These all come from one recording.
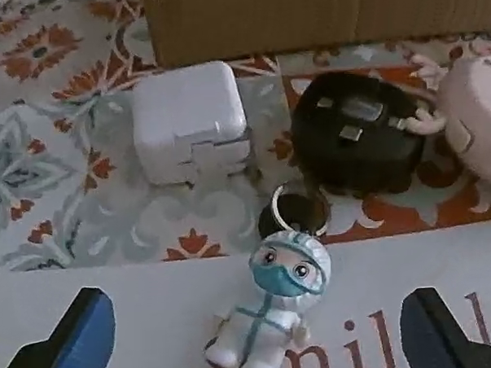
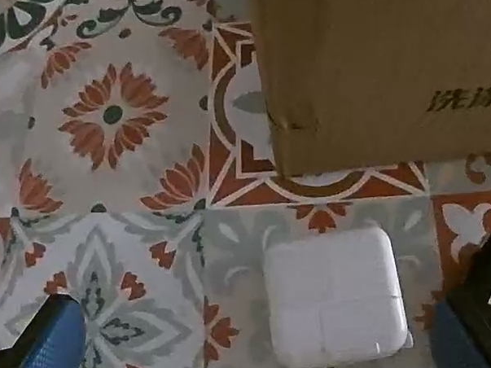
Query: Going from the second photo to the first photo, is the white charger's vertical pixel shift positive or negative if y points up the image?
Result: Positive.
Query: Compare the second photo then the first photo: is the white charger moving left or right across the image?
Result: Left.
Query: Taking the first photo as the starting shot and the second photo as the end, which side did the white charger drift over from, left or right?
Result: Left.
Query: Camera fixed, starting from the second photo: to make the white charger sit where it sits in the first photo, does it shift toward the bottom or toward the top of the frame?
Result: Toward the top.
